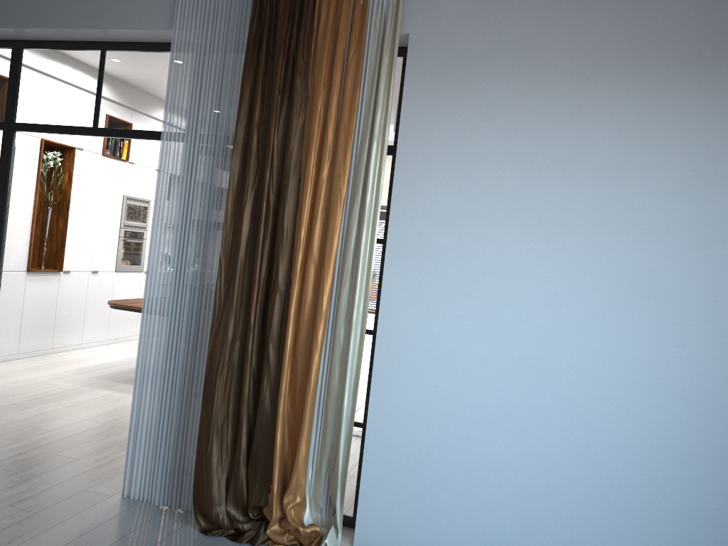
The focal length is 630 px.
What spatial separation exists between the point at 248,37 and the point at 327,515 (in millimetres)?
2555

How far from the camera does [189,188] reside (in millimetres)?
3570

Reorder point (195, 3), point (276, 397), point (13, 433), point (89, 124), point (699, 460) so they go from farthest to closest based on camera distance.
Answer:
point (13, 433) > point (89, 124) > point (195, 3) > point (276, 397) > point (699, 460)

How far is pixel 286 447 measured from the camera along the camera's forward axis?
3.31 meters

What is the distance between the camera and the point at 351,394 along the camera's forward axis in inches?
128

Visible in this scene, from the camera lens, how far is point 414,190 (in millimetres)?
3261

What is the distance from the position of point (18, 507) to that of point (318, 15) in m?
3.05

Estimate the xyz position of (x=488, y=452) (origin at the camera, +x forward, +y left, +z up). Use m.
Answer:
(3.13, -0.62, -0.97)

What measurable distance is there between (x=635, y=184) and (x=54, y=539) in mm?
3255

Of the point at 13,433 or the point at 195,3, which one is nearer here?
the point at 195,3

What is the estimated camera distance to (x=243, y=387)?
10.8 feet

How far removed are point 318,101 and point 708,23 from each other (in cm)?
189

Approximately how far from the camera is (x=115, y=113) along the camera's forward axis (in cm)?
401

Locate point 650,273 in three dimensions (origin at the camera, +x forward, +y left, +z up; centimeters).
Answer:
(295, -134, -8)

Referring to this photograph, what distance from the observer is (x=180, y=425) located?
3.55 metres

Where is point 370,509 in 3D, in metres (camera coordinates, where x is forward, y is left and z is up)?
(3.28, -0.04, -1.32)

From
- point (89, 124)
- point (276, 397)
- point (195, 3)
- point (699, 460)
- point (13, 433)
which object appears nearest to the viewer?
point (699, 460)

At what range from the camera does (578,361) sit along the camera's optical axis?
3.03m

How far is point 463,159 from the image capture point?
3197mm

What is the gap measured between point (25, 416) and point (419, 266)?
139 inches

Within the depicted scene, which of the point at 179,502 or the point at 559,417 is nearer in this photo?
the point at 559,417

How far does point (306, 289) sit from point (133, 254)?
638 centimetres

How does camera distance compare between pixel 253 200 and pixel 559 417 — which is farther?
pixel 253 200
